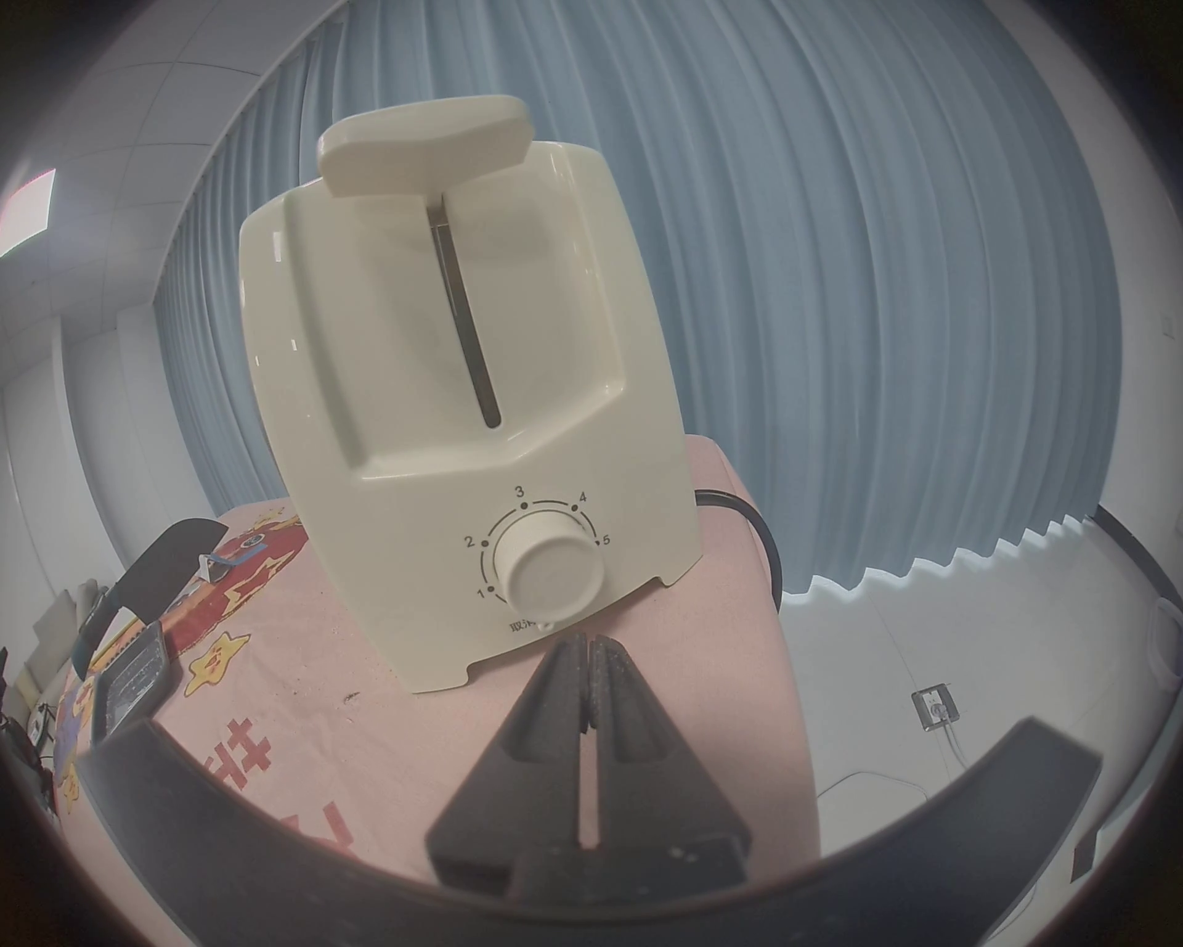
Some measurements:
Does the dial at 553,575 stretch wider than 50 millimetres? Answer yes or no. -> no
How far off is the dial at 553,575 from whoever took this picture? Tell me briefly. -> Somewhere near 82 millimetres.
